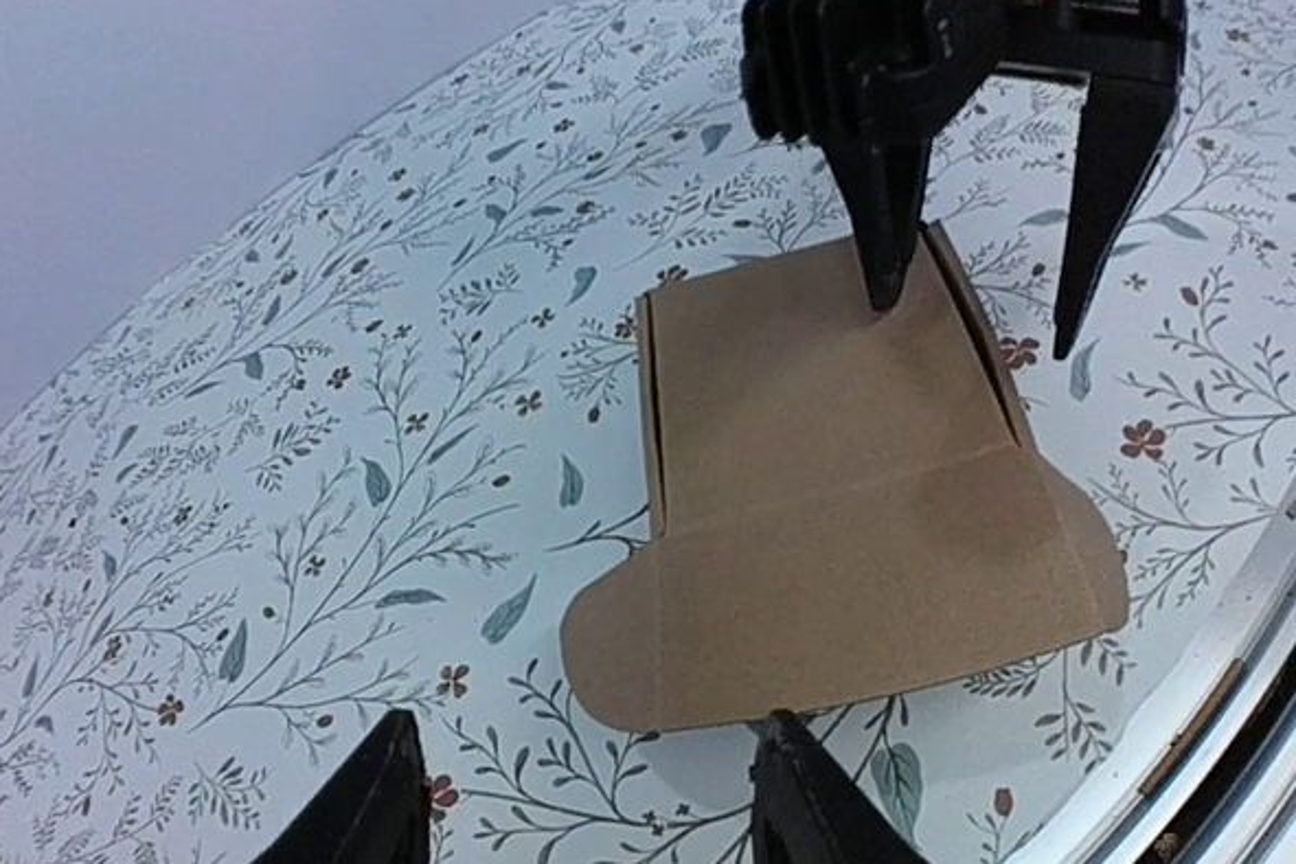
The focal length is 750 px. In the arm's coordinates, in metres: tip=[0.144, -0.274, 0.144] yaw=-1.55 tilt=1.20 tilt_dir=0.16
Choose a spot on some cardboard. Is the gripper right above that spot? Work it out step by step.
Cardboard: at (869, 536)
Where the gripper would land: (748, 842)
Error right in the image ≈ 0.048 m
Error up in the image ≈ 0.065 m
Image right, in the arm's axes = (cos(yaw), sin(yaw)) = (cos(-1.55), sin(-1.55)) = (0.021, -1.000)
Image up, in the arm's axes = (-sin(yaw), cos(yaw)) = (1.000, 0.021)
Move = error right × image right + error up × image up = 0.048 × (0.021, -1.000) + 0.065 × (1.000, 0.021) = (0.066, -0.047) m
New position = tip + move = (0.144, -0.274) + (0.066, -0.047) = (0.210, -0.321) m
Distance to move = √(0.066² + (-0.047)²) = 0.081 m
Lined up (within 0.02 m)? 0.081 ≥ 0.02, so no
